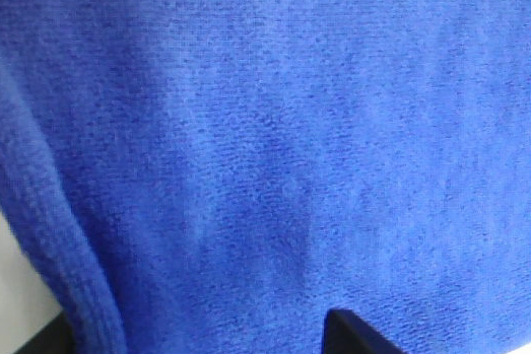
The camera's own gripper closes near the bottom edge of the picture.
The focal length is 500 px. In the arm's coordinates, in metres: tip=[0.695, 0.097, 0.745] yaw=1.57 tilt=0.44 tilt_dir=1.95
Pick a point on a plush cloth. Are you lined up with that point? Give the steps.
Plush cloth: at (267, 177)
Spot straight below the gripper: (183, 325)
Error right in the image ≈ 0.025 m
Error up in the image ≈ 0.038 m
Image right, in the arm's axes = (cos(yaw), sin(yaw)) = (cos(1.57), sin(1.57)) = (0.001, 1.000)
Image up, in the arm's axes = (-sin(yaw), cos(yaw)) = (-1.000, 0.001)
Move = error right · image right + error up · image up = 0.025 · (0.001, 1.000) + 0.038 · (-1.000, 0.001) = (-0.038, 0.025) m
Target = tip + move = (0.695, 0.097) + (-0.038, 0.025) = (0.657, 0.122) m
Distance to move = √((-0.038)² + 0.025²) = 0.045 m
Lined up (within 0.02 m)? 0.045 ≥ 0.02, so no
